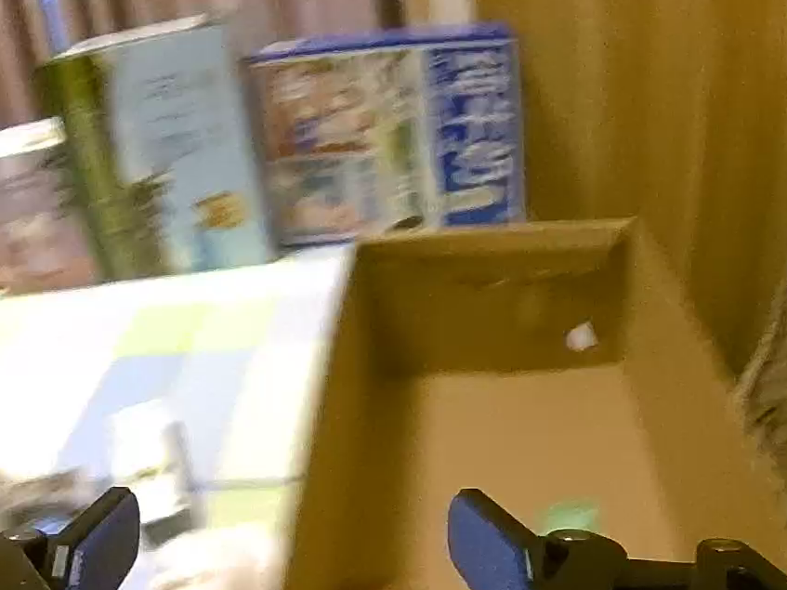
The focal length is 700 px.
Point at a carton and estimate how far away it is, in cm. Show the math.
Location: (386, 129)
Opposite edges: (265, 145), (519, 119)
Size in pixels = √((519 - 265)² + (145 - 119)²) = 255 px
Physical size ≈ 27.3 cm
Distance from the camera = focal length × physical size / size in pixels = 700 × 27.3 / 255 = 74.9 cm
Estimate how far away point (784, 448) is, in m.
0.752
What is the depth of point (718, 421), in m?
0.307
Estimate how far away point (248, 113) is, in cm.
69.2
